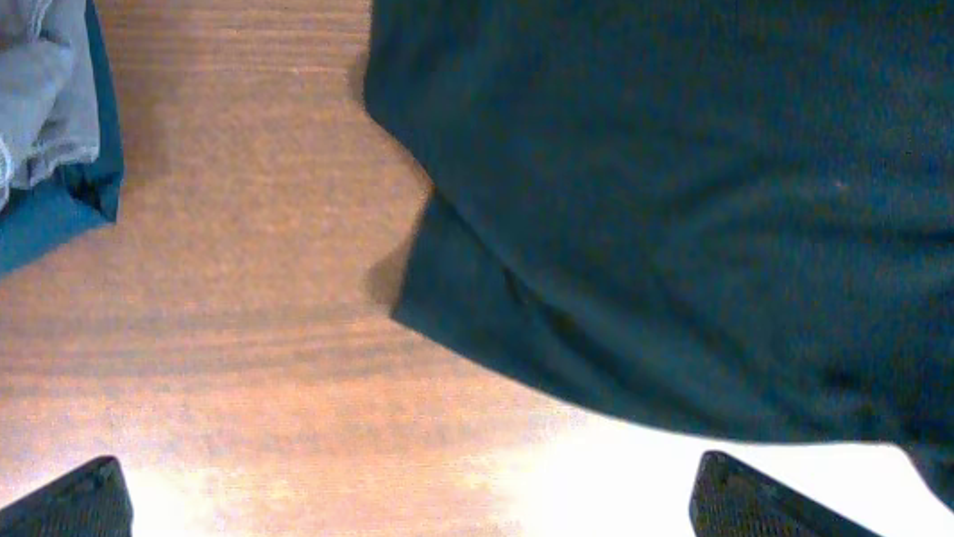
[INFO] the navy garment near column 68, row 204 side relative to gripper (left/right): left
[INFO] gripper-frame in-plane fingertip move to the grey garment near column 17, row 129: left: 16.4 cm, then up: 2.4 cm
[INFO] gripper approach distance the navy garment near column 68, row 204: 19.3 cm
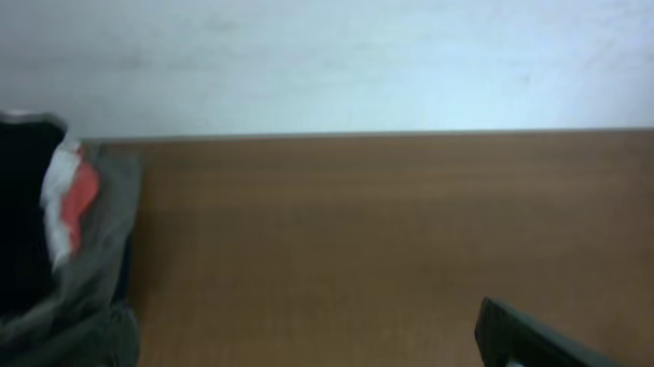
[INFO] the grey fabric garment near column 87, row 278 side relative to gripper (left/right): left
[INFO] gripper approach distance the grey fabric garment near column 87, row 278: 16.2 cm
